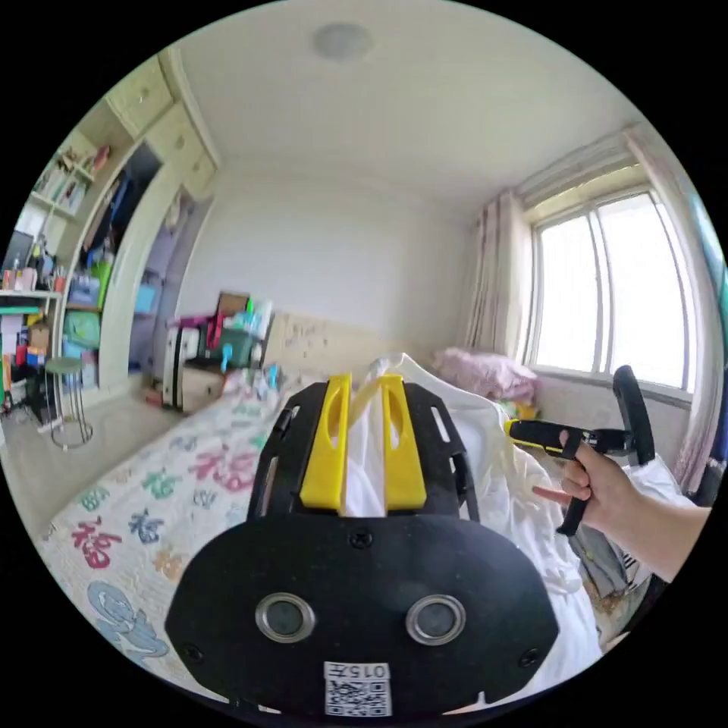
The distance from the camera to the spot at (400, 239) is 2.4 meters.
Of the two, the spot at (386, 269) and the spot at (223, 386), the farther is the spot at (386, 269).
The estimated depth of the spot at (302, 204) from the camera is 2.1 meters.
